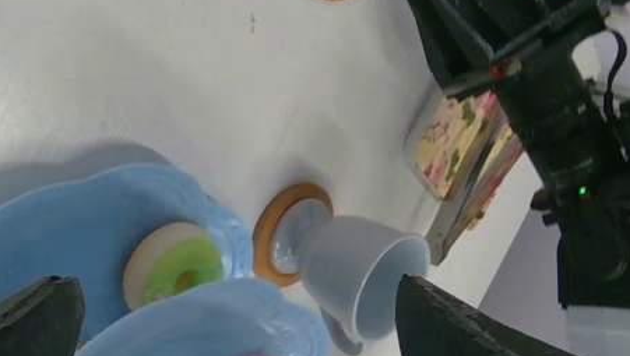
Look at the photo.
Does the camera see the spot at x=563, y=150 at a greater distance than the spot at x=419, y=190? (yes/no)
=> no
Please verify whether the lens is less than 0.6 meters from the spot at x=525, y=309. (yes/no)
=> no
please estimate depth for the spot at x=115, y=331
(Unit: m)
=> 0.244
Estimate the real-world distance between the spot at x=404, y=7 and the spot at x=155, y=251. (Unit: m)
=> 0.290
distance camera the spot at x=155, y=251
(Unit: m)
=> 0.354
how far is it the spot at x=563, y=150 to the spot at x=356, y=64
(Unit: m)
=> 0.163
distance camera the spot at x=404, y=7
(Unit: m)
=> 0.509
